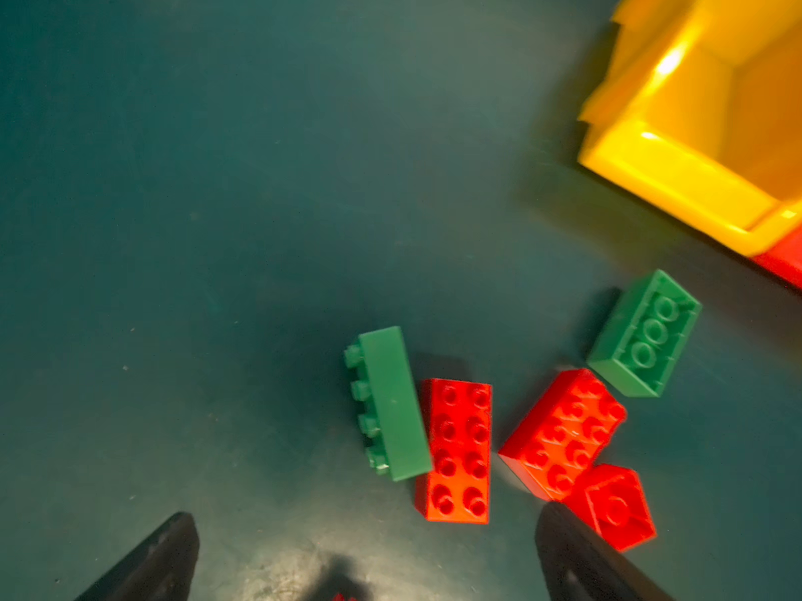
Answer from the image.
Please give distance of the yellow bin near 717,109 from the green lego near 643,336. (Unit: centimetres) 20.1 cm
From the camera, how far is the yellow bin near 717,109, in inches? 10.0 in
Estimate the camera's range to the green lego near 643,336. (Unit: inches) 7.5 in
